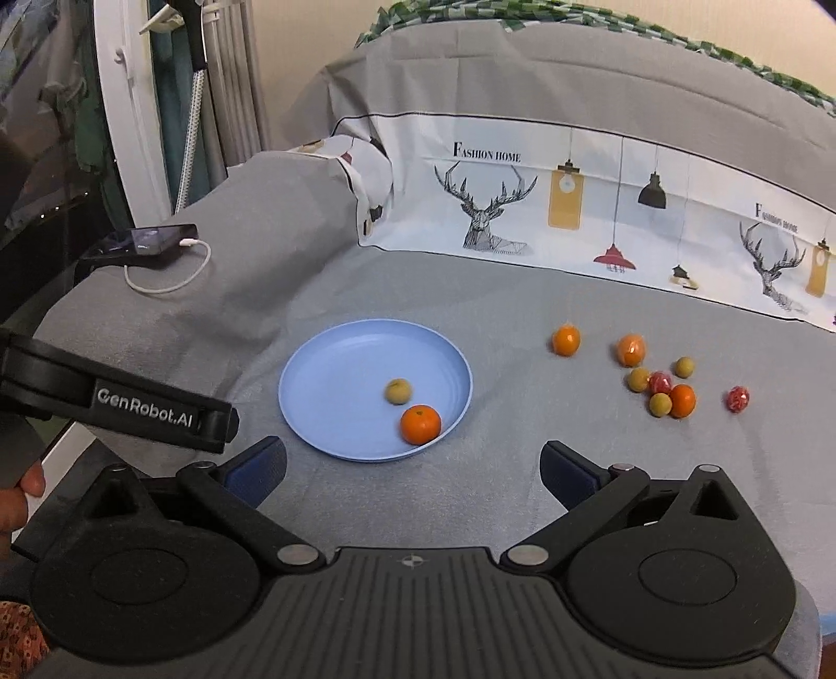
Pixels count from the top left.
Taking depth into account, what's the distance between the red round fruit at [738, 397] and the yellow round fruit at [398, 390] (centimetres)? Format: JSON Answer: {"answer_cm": 41.7}
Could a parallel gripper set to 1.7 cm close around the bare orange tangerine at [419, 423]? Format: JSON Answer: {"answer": false}
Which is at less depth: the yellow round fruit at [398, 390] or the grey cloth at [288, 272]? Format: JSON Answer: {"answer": "yellow round fruit"}
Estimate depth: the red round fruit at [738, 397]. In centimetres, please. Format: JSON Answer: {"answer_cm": 35.5}
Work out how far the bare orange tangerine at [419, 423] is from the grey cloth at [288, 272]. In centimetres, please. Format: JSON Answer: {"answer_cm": 27.0}
